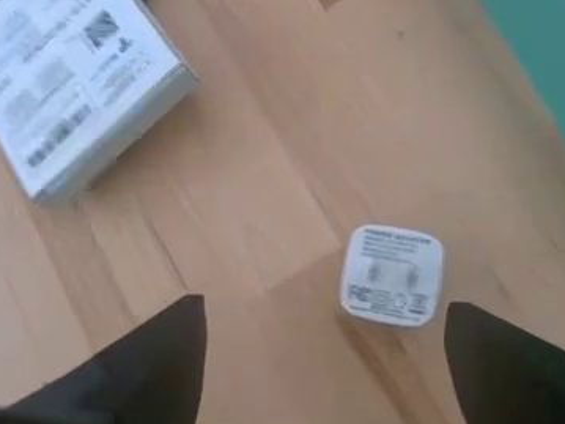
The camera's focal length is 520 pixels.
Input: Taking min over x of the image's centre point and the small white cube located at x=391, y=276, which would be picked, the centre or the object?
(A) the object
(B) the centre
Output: (B) the centre
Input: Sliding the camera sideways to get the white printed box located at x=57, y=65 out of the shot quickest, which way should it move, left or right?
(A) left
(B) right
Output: (B) right
